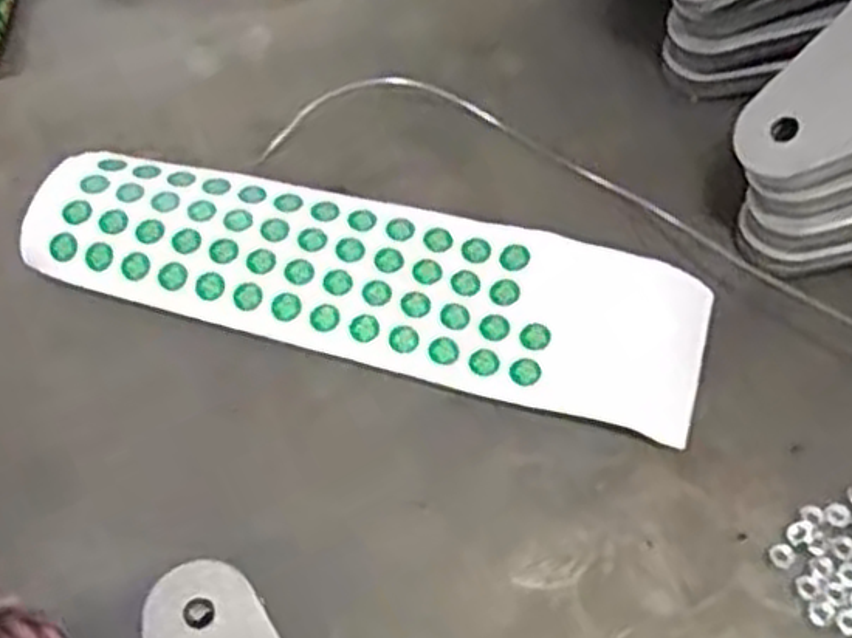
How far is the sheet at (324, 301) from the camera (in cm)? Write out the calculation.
Edge pixels: (32, 196), (702, 370)
Actual size ~ 22.4 cm
Size in pixels = sqrt((702 - 32)**2 + (370 - 196)**2) = 692 px
Focal length ~ 1060 px
Distance = focal length * actual size / size in pixels = 1060 * 22.4 / 692 = 34.3 cm
